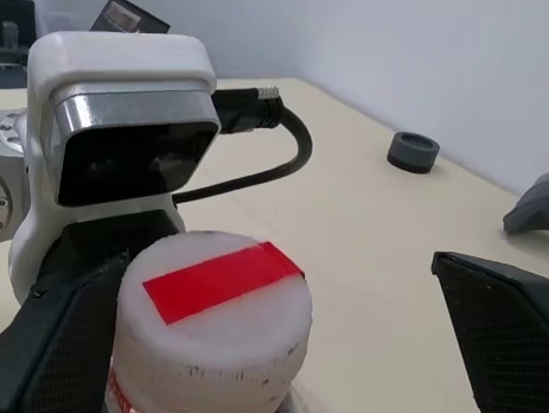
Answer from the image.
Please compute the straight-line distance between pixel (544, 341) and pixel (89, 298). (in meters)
about 0.071 meters
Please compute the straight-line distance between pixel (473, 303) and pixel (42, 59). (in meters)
about 0.105 meters
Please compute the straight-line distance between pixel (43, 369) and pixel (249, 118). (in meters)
about 0.112 meters
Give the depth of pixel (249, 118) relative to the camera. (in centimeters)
about 15.6 centimeters
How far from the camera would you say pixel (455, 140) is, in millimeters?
about 712 millimeters
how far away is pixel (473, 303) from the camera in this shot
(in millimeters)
about 91 millimeters
